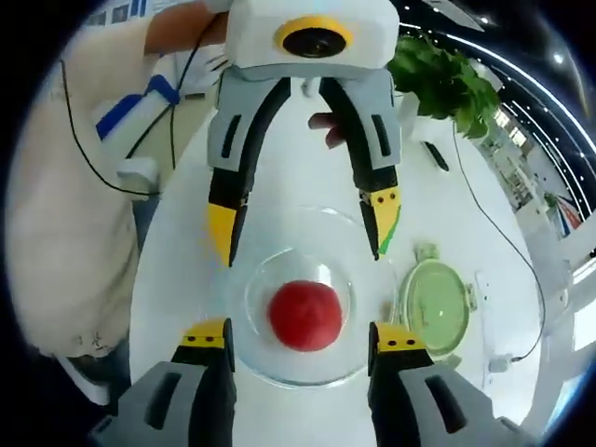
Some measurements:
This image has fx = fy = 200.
Estimate the distance between the camera and the spot at pixel (299, 263). [inches] Use a full sentence.
The camera depth at the spot at pixel (299, 263) is 9.2 in.
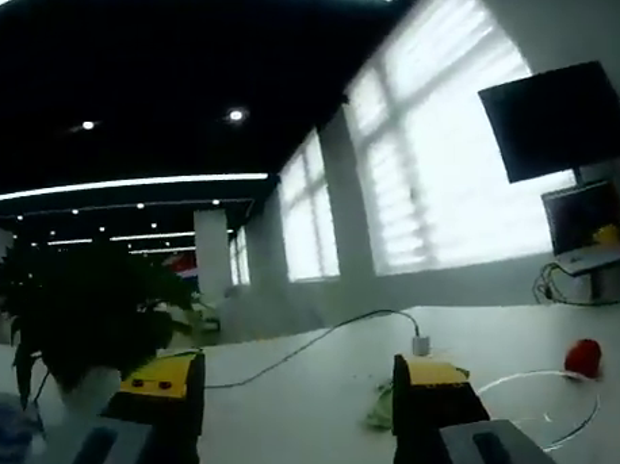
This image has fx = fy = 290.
Estimate the distance between the camera and the spot at pixel (95, 126). [inches] Use a full sentence.
The camera depth at the spot at pixel (95, 126) is 90.4 in.
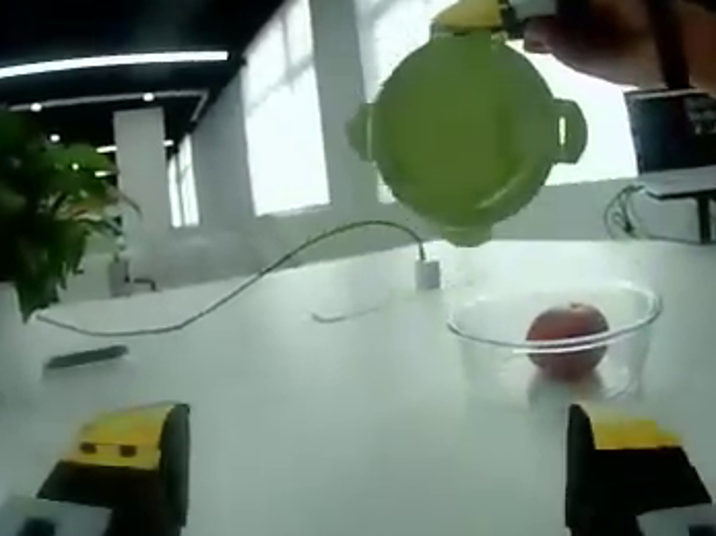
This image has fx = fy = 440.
Estimate the distance between the camera and the stand at (706, 186). [inches] Use a full sentence.
The camera depth at the stand at (706, 186) is 26.3 in.
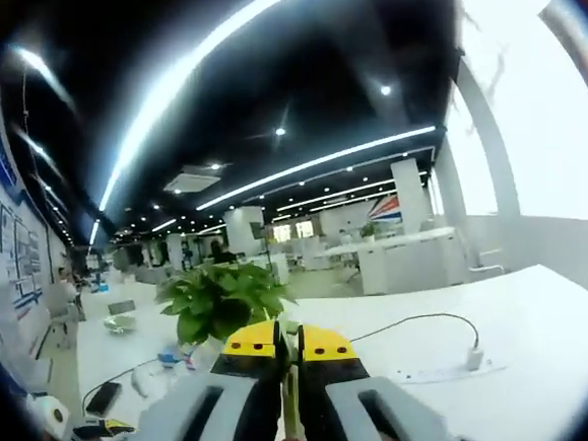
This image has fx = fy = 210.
Estimate the distance between the camera and the spot at pixel (259, 297). [inches] Use a full sentence.
The camera depth at the spot at pixel (259, 297) is 20.5 in.
